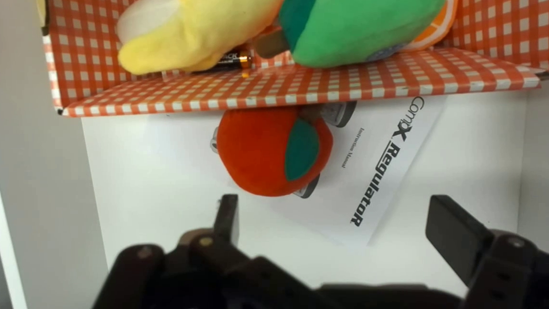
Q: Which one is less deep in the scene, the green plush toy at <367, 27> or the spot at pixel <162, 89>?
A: The green plush toy at <367, 27>.
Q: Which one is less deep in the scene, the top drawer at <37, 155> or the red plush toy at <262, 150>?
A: The red plush toy.
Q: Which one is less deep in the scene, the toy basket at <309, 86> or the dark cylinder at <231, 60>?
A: The toy basket.
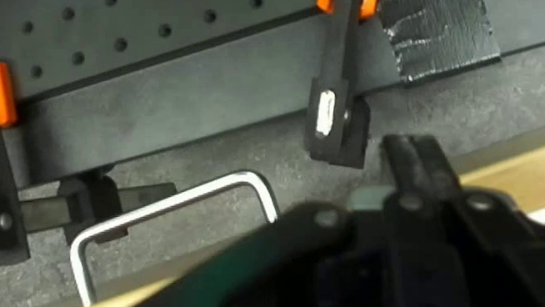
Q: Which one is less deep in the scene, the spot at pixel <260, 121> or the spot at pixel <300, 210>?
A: The spot at pixel <300, 210>.
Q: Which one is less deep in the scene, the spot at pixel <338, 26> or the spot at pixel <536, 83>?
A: The spot at pixel <338, 26>.
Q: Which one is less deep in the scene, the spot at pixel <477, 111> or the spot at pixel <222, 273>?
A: The spot at pixel <222, 273>.
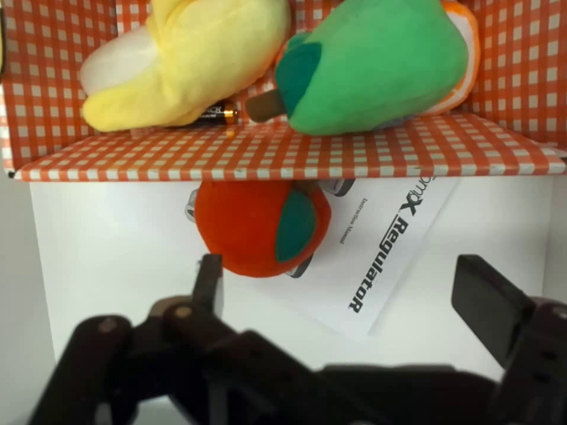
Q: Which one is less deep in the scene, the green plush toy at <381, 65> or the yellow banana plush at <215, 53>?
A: The green plush toy.
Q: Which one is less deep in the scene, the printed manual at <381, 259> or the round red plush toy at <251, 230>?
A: The round red plush toy.
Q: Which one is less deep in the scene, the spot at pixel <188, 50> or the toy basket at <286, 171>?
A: The toy basket at <286, 171>.
